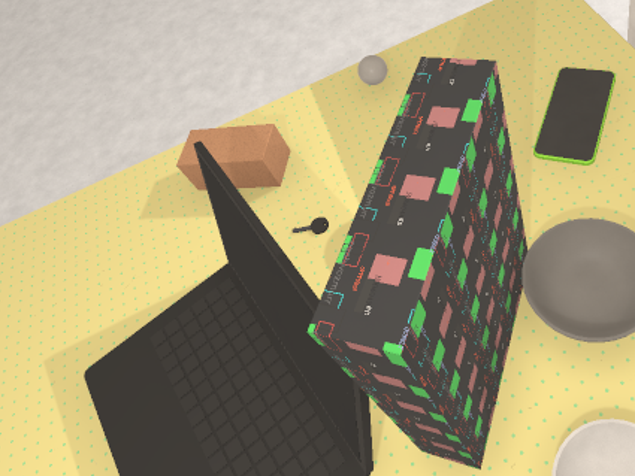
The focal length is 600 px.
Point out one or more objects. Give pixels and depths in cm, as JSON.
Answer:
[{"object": "box", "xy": [239, 155], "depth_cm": 78.8}, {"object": "ball", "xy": [372, 69], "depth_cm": 82.1}, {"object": "phone", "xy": [575, 117], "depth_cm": 69.5}]

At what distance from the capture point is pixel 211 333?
0.722 meters

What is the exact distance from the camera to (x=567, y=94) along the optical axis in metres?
0.716

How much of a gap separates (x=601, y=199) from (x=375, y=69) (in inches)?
13.96

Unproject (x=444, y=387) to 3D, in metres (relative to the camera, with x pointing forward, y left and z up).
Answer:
(0.406, -0.085, -0.099)

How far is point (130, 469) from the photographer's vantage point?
674 millimetres

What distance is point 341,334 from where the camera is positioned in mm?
338

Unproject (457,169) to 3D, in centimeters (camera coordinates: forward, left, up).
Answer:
(36.5, -8.7, 4.2)

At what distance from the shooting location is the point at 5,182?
2432mm

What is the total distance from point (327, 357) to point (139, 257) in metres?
0.417

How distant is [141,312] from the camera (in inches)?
31.15

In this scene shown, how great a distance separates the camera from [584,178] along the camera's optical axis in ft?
2.161

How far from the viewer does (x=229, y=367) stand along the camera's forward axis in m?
0.690
